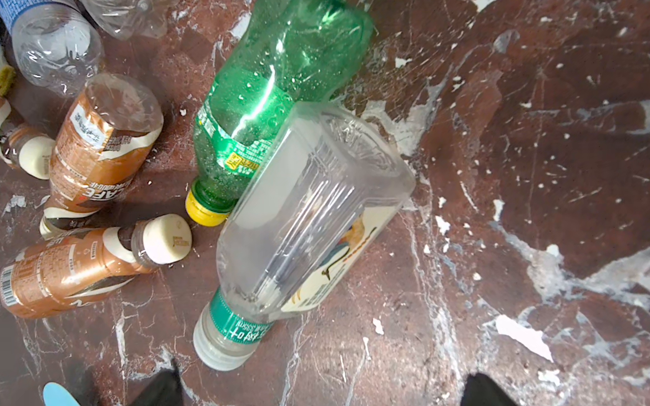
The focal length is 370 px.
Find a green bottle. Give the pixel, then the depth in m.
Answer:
(288,52), 0.171 m

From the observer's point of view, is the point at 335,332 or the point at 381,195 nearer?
the point at 381,195

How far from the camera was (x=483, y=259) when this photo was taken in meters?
0.20

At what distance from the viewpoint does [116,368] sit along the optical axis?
338mm

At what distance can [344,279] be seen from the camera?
0.23 metres

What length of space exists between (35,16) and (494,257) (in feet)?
1.18

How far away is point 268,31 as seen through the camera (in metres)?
0.17

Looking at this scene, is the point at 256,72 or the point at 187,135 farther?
the point at 187,135

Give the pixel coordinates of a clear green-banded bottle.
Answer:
[305,215]

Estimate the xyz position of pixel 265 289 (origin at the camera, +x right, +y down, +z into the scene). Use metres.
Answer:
(-0.029, 0.039, 0.184)

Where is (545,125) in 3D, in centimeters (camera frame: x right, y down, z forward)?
(10.5, -3.5, 17.9)

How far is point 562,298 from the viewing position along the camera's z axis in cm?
18.2

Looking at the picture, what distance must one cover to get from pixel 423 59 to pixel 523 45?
1.90 inches

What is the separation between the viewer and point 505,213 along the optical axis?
0.19 m

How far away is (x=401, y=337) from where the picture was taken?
21.8 cm

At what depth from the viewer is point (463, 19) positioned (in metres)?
0.19

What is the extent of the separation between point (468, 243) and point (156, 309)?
24.8 cm

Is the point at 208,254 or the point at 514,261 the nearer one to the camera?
the point at 514,261

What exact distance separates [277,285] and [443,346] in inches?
3.82
